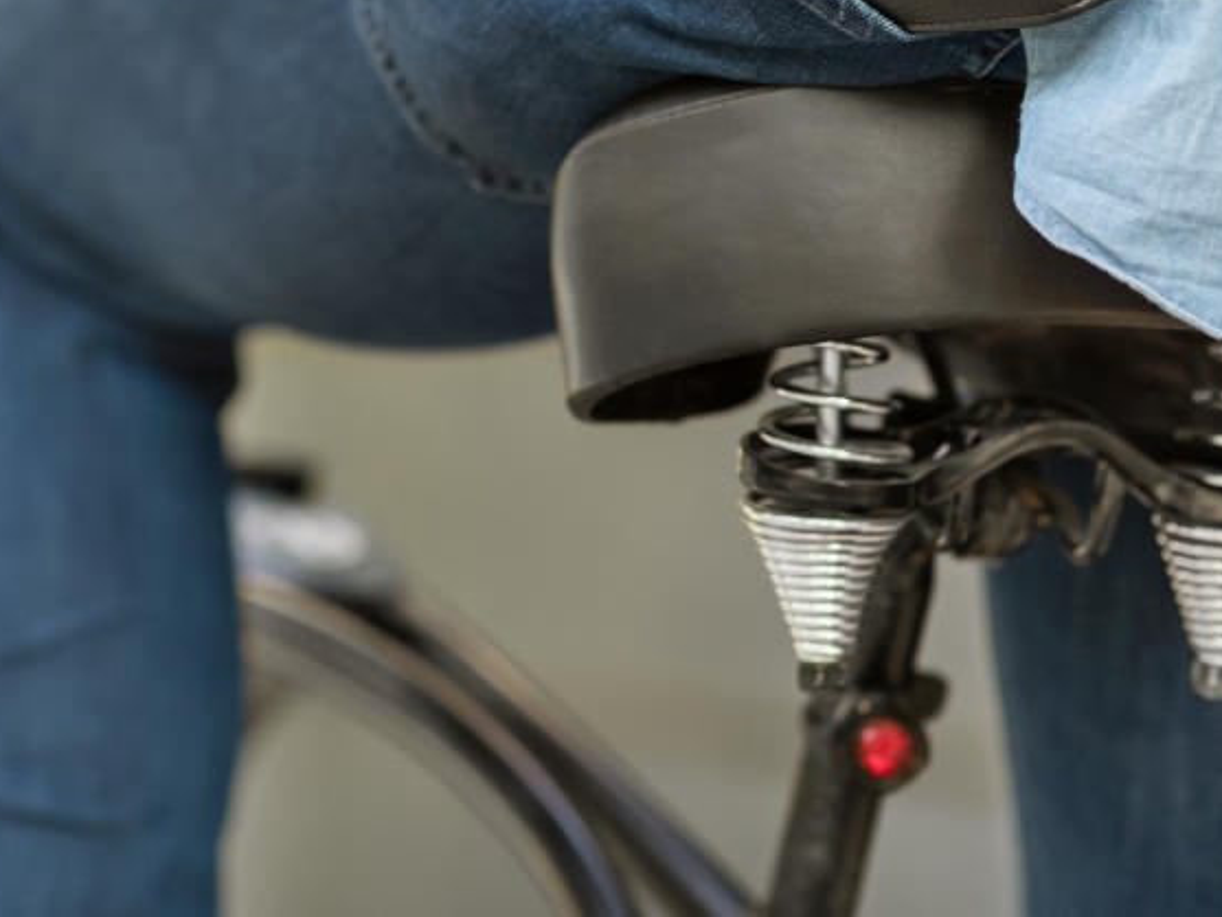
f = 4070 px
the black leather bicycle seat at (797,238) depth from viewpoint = 89.5 cm.
